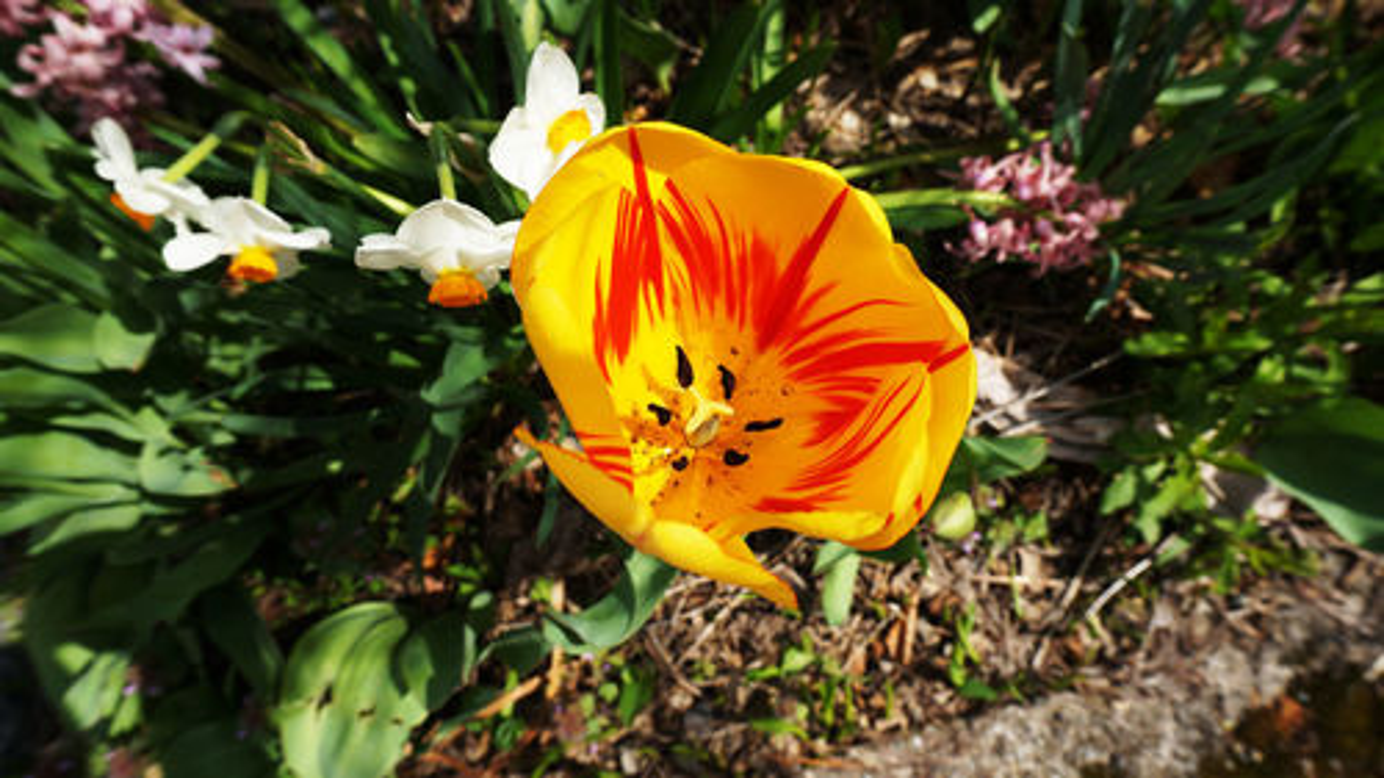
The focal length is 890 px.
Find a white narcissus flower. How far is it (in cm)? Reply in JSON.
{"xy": [244, 242], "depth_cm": 23.2}
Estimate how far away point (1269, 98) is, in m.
0.327
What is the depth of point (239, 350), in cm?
33.6
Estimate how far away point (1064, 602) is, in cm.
37.7
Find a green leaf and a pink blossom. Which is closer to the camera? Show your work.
Green leaf: at (613, 610), depth ≈ 25.8 cm
Pink blossom: at (1036, 211), depth ≈ 30.1 cm
Depths: 25.8 < 30.1
Closer: green leaf
